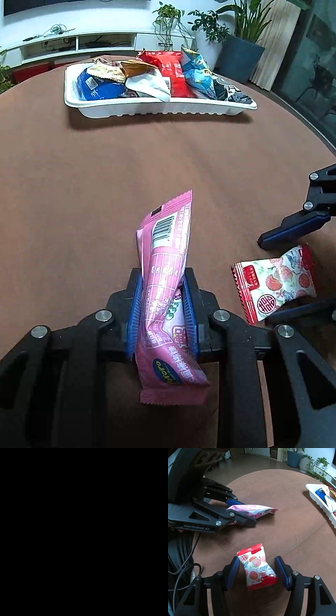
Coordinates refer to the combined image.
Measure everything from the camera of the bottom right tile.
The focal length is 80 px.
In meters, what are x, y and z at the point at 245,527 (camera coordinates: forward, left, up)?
(0.150, 0.013, 0.009)

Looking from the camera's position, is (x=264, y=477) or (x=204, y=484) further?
(x=264, y=477)

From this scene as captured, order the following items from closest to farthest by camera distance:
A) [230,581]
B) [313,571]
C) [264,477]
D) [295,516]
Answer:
[230,581] → [313,571] → [295,516] → [264,477]

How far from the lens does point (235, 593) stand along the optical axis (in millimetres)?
101

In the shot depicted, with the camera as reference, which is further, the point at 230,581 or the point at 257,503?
the point at 257,503

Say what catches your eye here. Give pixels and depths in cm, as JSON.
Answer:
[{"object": "red-and-white strawberry packet", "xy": [258, 567], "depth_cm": 10.1}, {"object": "brown table", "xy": [295, 528], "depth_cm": 13.9}]

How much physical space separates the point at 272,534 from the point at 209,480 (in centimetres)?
17.4

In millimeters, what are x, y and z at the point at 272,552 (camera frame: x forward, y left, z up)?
(124, -34, -33)

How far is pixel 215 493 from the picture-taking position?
0.436 feet

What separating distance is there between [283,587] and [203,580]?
11.5 cm

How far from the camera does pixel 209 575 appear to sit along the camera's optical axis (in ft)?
0.383

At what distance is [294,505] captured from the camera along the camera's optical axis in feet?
0.543

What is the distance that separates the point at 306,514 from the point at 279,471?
0.897 feet

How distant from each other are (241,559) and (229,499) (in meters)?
0.119

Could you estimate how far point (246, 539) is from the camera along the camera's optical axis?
0.139 metres

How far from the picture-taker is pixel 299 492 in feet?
0.627

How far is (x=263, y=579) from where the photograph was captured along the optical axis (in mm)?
92

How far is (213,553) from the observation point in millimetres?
134
